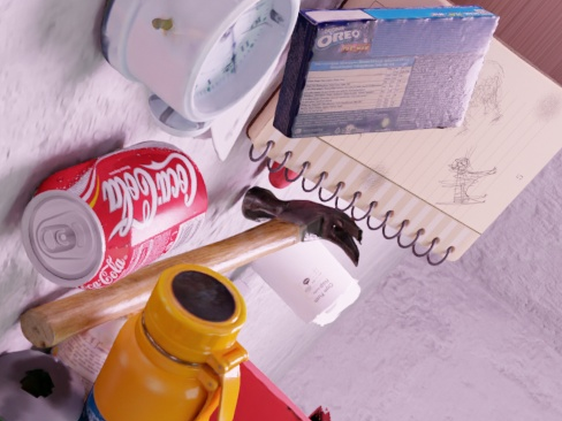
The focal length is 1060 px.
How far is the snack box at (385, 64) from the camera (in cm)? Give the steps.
Opposite edges: (282, 74), (481, 68)
True size across the view ≈ 13.3 cm
Apparent size = √((481 − 282)² + (74 − 68)²) = 199 px
Distance from the camera = focal length × true size ÷ apparent size = 1060 × 13.3 ÷ 199 = 70.8 cm
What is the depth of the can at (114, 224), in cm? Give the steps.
Opposite edges: (28, 258), (201, 171)
True size across the view ≈ 10.5 cm
Apparent size = √((201 − 28)² + (258 − 171)²) = 194 px
Distance from the camera = focal length × true size ÷ apparent size = 1060 × 10.5 ÷ 194 = 57.4 cm
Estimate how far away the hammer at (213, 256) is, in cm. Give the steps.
Opposite edges: (19, 323), (362, 230)
True size across the view ≈ 26.5 cm
Apparent size = √((362 − 19)² + (323 − 230)²) = 355 px
Distance from the camera = focal length × true size ÷ apparent size = 1060 × 26.5 ÷ 355 = 79.1 cm
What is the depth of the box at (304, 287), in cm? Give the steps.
Opposite edges: (265, 256), (331, 322)
True size across the view ≈ 10.8 cm
Apparent size = √((331 − 265)² + (322 − 256)²) = 93 px
Distance from the camera = focal length × true size ÷ apparent size = 1060 × 10.8 ÷ 93 = 123.1 cm
